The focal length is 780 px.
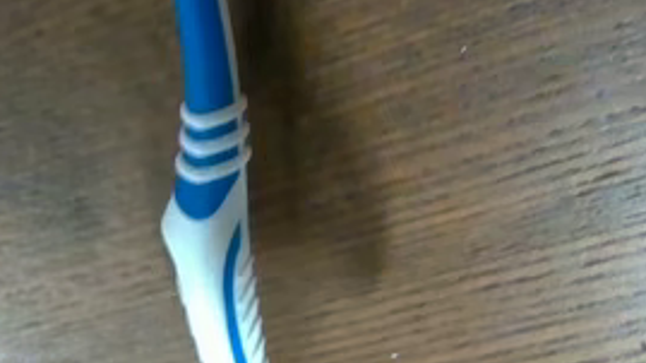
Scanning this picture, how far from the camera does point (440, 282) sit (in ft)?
0.373

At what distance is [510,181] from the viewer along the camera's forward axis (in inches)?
4.13

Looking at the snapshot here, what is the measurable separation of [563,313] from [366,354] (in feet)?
0.098

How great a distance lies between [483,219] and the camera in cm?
10.8

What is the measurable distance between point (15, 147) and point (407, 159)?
0.181ft

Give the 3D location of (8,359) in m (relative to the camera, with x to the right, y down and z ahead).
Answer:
(-0.053, 0.030, 0.129)

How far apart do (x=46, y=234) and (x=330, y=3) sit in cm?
5.6

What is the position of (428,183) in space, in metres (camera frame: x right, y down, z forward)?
(0.014, 0.000, 0.106)

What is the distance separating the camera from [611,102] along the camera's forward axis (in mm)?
99

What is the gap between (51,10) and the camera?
100 mm

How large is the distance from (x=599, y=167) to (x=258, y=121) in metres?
0.045

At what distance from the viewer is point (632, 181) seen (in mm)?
103

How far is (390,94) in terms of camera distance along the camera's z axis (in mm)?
101

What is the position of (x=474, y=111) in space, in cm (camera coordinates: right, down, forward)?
(1.9, -0.9, 10.1)

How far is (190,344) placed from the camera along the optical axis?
124 mm

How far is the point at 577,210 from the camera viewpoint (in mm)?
106

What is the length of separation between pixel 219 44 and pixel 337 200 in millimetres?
30
